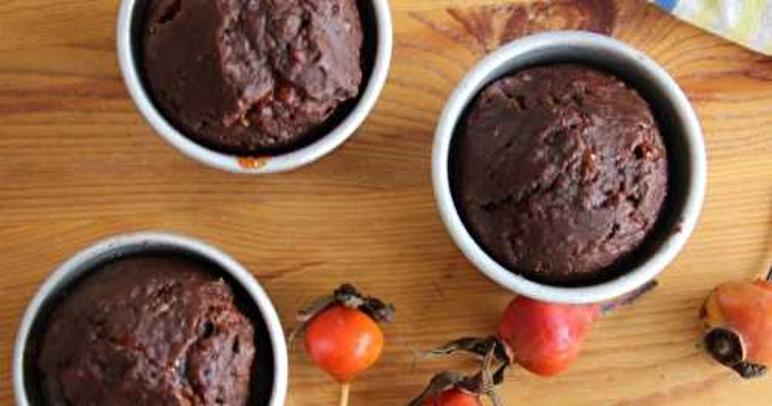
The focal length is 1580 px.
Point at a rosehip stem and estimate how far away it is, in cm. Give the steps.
Location: (627, 298)
Endpoints: (601, 311), (658, 283)
Apparent size = sqrt((658 - 601)**2 + (311 - 283)**2) = 64 px
Physical size ~ 1.9 cm
Depth = focal length * physical size / apparent size = 1580 * 1.9 / 64 = 46.9 cm
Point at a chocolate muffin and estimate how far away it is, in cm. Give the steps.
Location: (559, 172)
Endpoints: (545, 67), (575, 283)
Apparent size = sqrt((575 - 545)**2 + (283 - 67)**2) = 218 px
Physical size ~ 5.9 cm
Depth = focal length * physical size / apparent size = 1580 * 5.9 / 218 = 42.8 cm
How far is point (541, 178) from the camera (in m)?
0.42
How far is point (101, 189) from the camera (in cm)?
46.6
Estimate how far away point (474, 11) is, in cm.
47.2
